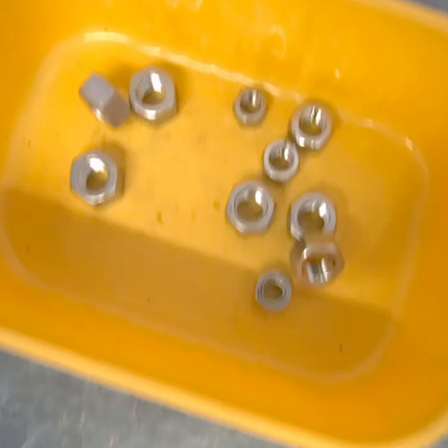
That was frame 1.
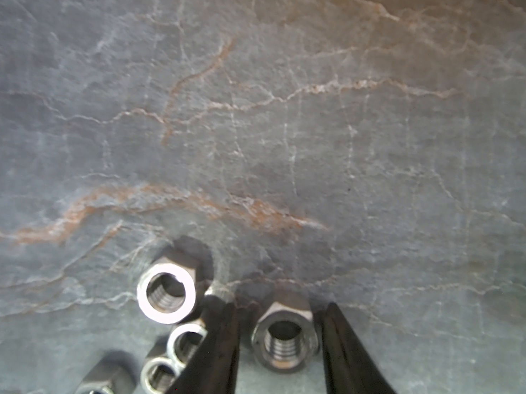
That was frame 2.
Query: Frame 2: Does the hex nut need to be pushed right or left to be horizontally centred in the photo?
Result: Right
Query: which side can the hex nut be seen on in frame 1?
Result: Left
